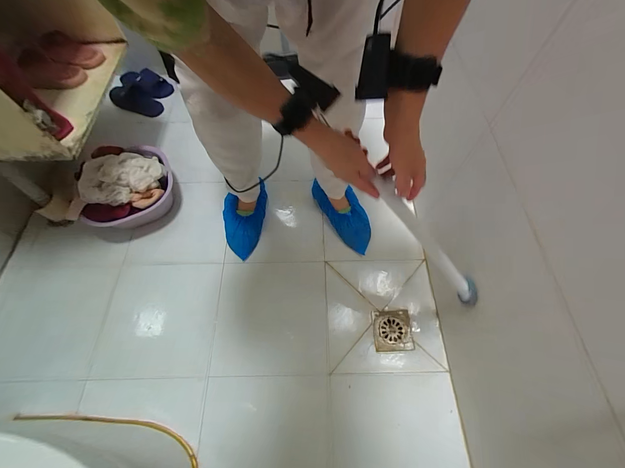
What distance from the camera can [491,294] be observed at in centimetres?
55.5

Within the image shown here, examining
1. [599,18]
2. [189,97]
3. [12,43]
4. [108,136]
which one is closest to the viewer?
[599,18]

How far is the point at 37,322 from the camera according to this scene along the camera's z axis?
0.798m

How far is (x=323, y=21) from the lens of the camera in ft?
1.509

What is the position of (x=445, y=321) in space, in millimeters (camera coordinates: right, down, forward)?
(329, 217, 681)

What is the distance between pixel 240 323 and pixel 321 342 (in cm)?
22.4

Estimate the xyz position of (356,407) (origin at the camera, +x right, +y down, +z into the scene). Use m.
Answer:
(0.103, 0.410, 0.647)

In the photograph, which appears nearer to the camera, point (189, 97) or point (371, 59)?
point (371, 59)

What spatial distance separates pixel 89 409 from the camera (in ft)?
2.051

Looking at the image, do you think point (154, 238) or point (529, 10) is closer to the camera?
point (529, 10)

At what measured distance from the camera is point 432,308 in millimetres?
735

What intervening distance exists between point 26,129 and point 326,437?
928 mm

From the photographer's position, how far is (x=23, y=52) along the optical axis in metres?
0.619

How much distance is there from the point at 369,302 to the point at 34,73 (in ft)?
3.138

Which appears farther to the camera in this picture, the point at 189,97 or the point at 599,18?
the point at 189,97

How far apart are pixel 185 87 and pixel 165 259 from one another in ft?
1.825

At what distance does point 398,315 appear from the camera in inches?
29.24

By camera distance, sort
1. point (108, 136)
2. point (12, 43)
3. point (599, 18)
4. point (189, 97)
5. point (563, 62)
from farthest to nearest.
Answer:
point (108, 136), point (12, 43), point (189, 97), point (563, 62), point (599, 18)

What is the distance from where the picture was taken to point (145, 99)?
1133mm

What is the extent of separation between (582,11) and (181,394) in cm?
97.8

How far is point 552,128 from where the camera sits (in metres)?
0.409

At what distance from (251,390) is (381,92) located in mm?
693

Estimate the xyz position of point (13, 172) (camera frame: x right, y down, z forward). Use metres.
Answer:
(-0.793, -0.164, 0.730)
